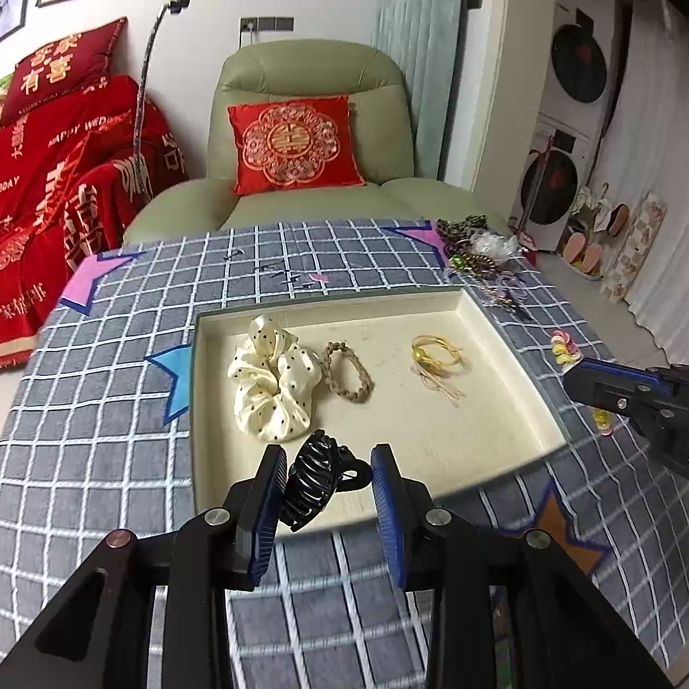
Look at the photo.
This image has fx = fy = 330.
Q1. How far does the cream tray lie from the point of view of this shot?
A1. about 30.1 centimetres

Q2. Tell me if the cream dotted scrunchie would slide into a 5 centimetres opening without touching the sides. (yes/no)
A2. no

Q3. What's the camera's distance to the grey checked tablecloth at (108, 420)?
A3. about 25.0 centimetres

